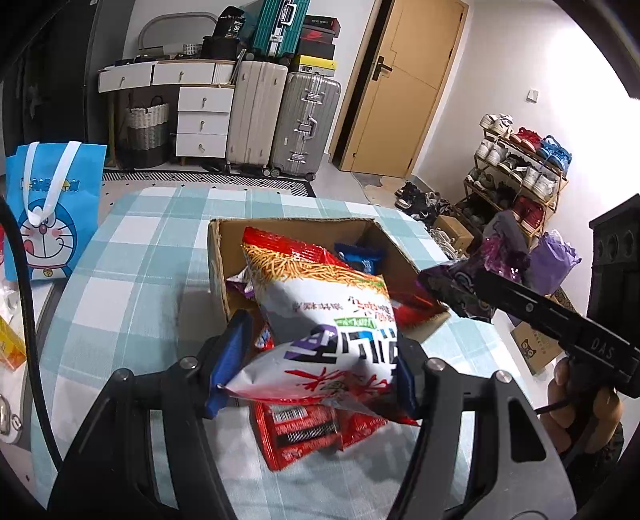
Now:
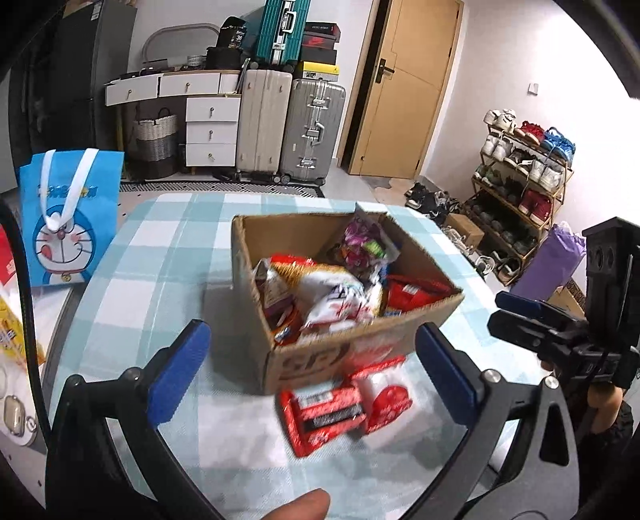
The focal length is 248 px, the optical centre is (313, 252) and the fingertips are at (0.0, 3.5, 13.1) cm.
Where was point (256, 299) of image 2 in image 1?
[226, 308]
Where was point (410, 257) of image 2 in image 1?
[396, 268]
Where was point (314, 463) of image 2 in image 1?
[287, 477]
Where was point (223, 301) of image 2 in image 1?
[201, 305]
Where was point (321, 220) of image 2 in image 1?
[304, 225]
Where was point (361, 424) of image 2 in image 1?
[335, 441]
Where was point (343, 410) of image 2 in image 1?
[317, 427]
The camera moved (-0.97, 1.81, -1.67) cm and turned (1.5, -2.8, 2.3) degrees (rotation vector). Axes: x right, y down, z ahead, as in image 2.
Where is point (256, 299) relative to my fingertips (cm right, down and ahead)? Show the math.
Same point in image 1: (226, 308)
Lens distortion: too large to triangulate
Depth ≈ 20.9 cm
Right of the camera ≈ -5.0 cm
Down from the camera ≈ 4.0 cm
Offset = (right, down, depth) - fingertips = (-5.0, 4.0, 20.9) - (0.0, 3.5, 13.1) = (-5.0, 0.5, 7.8) cm
Between the fingers? no
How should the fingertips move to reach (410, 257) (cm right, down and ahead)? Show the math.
Same point in image 1: (396, 268)
Lens distortion: small
Without the rotation = (396, 268) rotated by (-1.5, 2.8, -2.3) degrees = (411, 271)
Parallax in y = 271 - 257 = 14 px
Pixels from centre = 271 - 252 = 19 px
Depth = (focal length × move down - pixels from centre × move ahead) / parallax = (248 × 1.81 - 19 × (-1.67)) / 14 = (448.88 - (-31.73)) / 14 = 480.61 / 14 = 34.3 cm
Right of the camera ≈ 14.3 cm
Down from the camera ≈ 0.7 cm
Offset = (right, down, depth) - fingertips = (14.3, 0.7, 34.3) - (0.0, 3.5, 13.1) = (14.3, -2.8, 21.2) cm
Between the fingers? no
